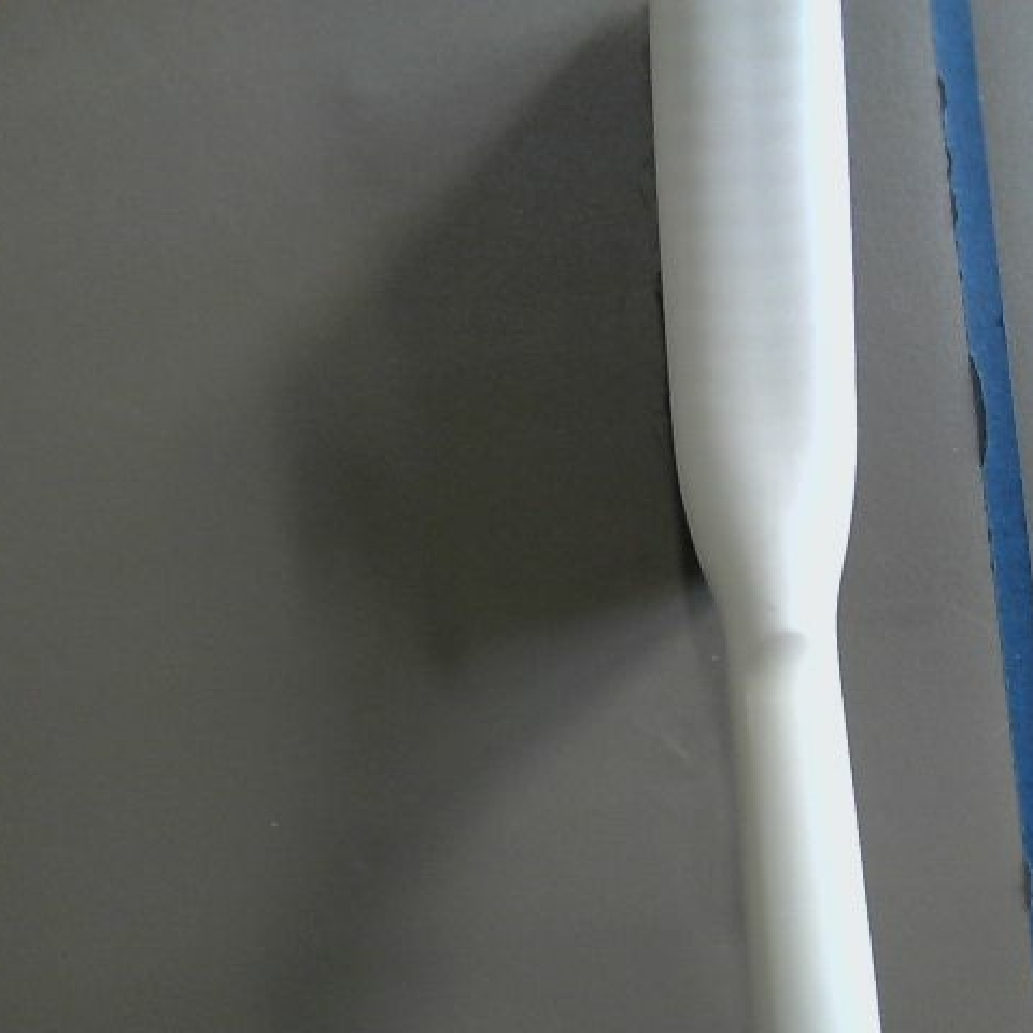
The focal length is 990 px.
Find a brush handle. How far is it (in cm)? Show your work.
Pixel: (747, 80)
Edges: (690, 519), (852, 512)
Apparent span = √((852 − 690)² + (519 − 512)²) = 162 px
Physical span ≈ 3.4 cm
Depth = focal length × physical span / apparent span = 990 × 3.4 / 162 = 20.8 cm
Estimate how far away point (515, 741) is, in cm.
26.7
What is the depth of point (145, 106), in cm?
25.7
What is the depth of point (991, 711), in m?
0.265
